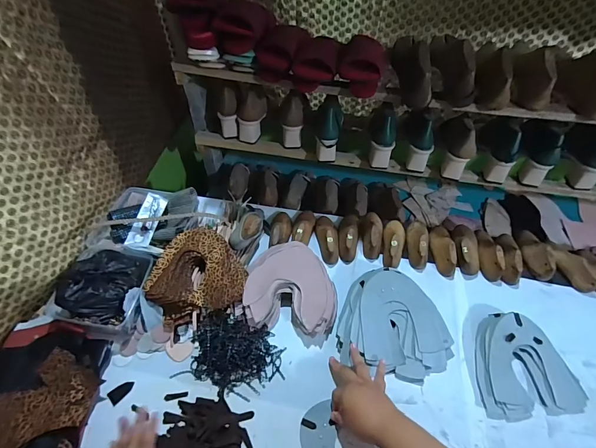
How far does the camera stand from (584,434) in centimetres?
57.6

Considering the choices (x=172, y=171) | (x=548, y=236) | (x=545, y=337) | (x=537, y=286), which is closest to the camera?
(x=545, y=337)

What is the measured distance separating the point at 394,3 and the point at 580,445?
1.035 meters

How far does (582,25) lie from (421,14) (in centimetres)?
40.0

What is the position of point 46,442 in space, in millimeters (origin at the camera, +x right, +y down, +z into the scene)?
(-392, 341, 526)

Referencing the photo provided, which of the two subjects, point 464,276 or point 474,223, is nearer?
point 464,276

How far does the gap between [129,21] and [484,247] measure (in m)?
1.022

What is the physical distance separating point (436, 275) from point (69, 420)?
753 mm

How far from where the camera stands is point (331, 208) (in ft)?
3.194

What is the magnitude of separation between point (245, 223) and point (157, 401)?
0.387 meters

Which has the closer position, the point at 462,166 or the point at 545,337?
the point at 545,337

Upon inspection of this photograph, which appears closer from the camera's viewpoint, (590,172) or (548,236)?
(590,172)

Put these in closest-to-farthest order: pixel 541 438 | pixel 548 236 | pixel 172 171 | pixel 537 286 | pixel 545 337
pixel 541 438, pixel 545 337, pixel 537 286, pixel 548 236, pixel 172 171

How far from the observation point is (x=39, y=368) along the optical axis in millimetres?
608

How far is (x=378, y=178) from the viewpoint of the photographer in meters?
1.190

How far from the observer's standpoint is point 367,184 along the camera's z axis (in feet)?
3.909

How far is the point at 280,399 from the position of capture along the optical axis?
1.979 ft

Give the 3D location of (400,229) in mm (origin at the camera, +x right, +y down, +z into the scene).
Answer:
(247, 14, 817)

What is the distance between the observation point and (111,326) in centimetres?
64.1

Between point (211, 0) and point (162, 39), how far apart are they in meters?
0.378

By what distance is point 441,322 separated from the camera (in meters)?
0.686

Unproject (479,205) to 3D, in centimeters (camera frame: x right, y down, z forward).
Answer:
(59.3, -6.1, 110.2)

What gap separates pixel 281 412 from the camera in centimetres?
58.9
